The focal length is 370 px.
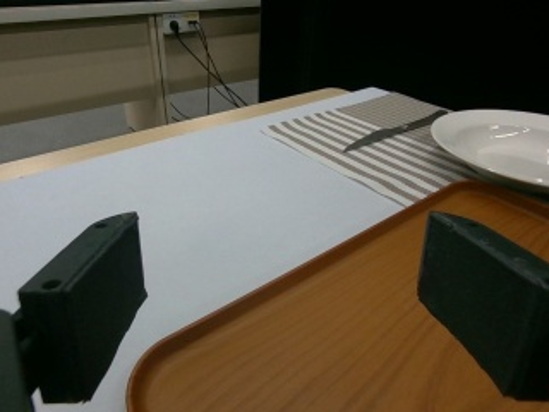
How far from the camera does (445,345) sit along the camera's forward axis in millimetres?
239

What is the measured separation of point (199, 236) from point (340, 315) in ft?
0.473

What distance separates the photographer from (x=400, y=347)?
0.237 metres

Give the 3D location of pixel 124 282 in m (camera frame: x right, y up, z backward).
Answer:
(-0.035, -0.018, -0.085)

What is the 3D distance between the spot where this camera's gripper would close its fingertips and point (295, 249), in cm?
21.3

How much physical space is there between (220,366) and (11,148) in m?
2.374

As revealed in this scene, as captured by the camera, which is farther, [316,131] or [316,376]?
[316,131]

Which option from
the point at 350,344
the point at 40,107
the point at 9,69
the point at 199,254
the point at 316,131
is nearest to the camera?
the point at 350,344

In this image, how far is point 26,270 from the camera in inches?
11.17

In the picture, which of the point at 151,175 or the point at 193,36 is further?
the point at 193,36

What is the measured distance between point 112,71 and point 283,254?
149.1 cm

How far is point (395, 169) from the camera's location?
1.476 ft

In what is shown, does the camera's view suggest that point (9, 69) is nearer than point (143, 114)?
Yes

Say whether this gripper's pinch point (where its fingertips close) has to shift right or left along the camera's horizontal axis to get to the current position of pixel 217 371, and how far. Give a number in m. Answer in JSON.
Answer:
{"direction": "left", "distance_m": 0.036}

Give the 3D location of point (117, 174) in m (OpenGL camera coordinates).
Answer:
(-0.180, 0.036, -0.416)

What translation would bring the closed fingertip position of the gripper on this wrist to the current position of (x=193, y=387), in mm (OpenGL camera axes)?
(-49, -94, -92)

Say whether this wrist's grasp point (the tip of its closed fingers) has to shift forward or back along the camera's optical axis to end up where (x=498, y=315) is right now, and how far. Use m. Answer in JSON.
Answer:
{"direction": "back", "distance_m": 0.040}

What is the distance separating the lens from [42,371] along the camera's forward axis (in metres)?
0.066

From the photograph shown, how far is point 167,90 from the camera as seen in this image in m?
1.689

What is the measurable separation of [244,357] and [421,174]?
1.035ft

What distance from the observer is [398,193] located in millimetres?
408

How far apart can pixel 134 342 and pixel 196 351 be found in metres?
0.046

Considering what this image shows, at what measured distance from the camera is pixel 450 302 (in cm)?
8.7

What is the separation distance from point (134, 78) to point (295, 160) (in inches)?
54.04

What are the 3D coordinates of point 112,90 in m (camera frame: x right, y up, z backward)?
(-0.689, 0.492, -1.537)

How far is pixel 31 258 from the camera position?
295 millimetres

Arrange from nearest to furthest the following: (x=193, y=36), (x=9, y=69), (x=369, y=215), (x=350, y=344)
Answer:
(x=350, y=344) < (x=369, y=215) < (x=9, y=69) < (x=193, y=36)
